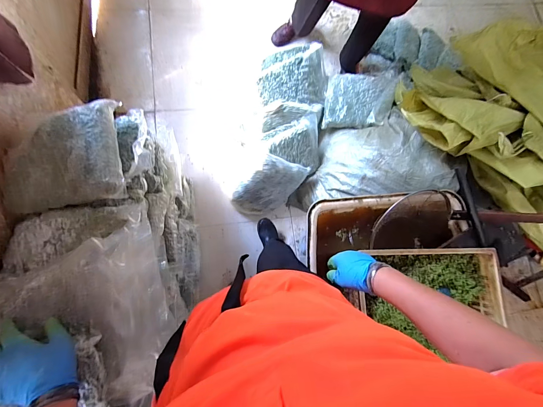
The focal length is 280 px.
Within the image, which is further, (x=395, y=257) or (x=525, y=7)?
(x=525, y=7)

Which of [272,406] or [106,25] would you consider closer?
[272,406]

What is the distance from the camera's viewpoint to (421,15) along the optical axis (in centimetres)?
164.9

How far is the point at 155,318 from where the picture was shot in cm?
55.8

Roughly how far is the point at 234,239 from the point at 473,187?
1.03 metres

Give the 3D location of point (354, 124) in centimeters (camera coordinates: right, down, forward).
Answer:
(38.0, -36.0, 126.9)

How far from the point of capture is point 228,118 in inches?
54.56

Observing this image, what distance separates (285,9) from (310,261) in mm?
1462

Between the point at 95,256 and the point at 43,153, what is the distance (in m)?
0.33

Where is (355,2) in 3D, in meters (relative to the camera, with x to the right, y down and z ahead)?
(0.303, -0.725, 1.002)

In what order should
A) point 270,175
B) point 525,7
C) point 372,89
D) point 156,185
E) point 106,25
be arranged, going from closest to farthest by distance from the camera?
point 156,185 < point 270,175 < point 372,89 < point 106,25 < point 525,7

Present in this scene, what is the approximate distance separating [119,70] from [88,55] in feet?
0.48

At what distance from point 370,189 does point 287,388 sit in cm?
103.1

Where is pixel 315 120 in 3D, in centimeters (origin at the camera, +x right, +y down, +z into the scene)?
(18.6, -35.0, 117.8)

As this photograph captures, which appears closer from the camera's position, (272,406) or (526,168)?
(272,406)

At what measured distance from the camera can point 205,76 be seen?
1.46 m

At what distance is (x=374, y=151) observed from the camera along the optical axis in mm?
1110

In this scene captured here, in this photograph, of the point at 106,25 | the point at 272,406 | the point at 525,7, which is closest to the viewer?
the point at 272,406

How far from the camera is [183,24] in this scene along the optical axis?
1.54 meters

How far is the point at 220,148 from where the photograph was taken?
1349 mm

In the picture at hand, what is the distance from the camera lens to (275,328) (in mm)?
282

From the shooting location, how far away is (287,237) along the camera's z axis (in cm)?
132.4

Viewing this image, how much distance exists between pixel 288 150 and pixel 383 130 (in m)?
0.41
